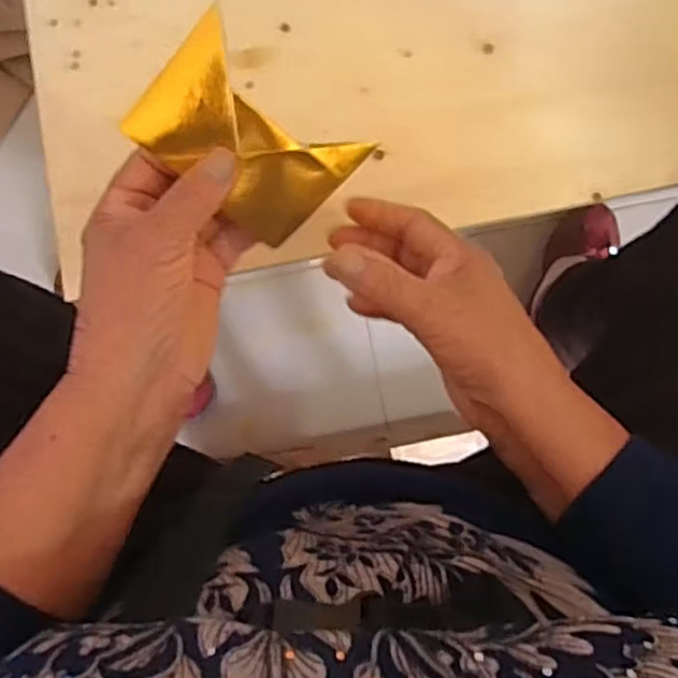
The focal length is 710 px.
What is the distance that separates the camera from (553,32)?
1.491ft

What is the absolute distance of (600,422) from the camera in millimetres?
326

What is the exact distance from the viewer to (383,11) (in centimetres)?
45.2

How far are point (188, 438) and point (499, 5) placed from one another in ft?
1.811

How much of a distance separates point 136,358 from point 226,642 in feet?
0.373

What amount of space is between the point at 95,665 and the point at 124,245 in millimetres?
156

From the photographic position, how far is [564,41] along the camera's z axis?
0.454 metres

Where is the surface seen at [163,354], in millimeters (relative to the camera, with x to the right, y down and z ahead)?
(-74, 3, 304)

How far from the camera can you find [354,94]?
0.448 meters

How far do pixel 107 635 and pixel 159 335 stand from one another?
0.365ft

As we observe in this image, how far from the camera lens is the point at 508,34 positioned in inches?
17.82

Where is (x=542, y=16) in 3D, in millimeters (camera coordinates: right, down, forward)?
(139, -223, 454)

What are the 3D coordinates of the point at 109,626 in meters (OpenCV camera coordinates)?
(-0.079, 0.095, 0.259)

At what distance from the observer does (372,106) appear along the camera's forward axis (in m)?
0.446

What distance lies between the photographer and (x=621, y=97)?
0.454m

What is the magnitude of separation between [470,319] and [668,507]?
12.8cm

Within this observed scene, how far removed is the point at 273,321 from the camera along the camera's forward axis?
2.750ft
